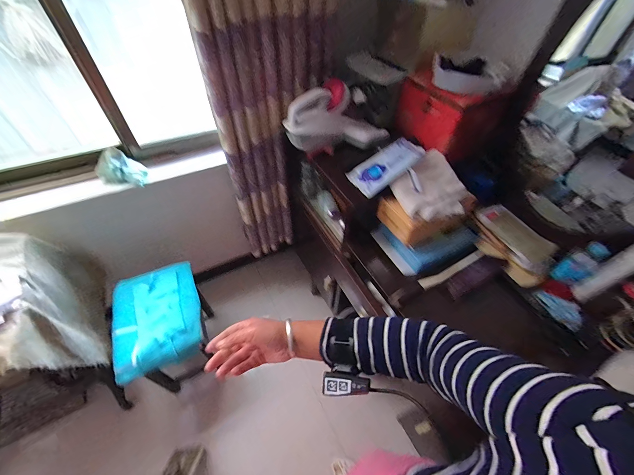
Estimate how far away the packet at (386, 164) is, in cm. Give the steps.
Endpoints: (357, 188), (413, 143)
Actual size ≈ 21.5 cm
Size in the image = √((413 − 357)² + (188 − 143)²) = 72 px
Focal length ≈ 270 px
Depth = focal length × actual size / size in the image = 270 × 21.5 / 72 = 80.6 cm
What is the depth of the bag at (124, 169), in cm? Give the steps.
Endpoints: (94, 169), (148, 169)
Actual size ≈ 20.2 cm
Size in the image = 148 − 94 = 54 px
Depth = focal length × actual size / size in the image = 270 × 20.2 / 54 = 101.0 cm
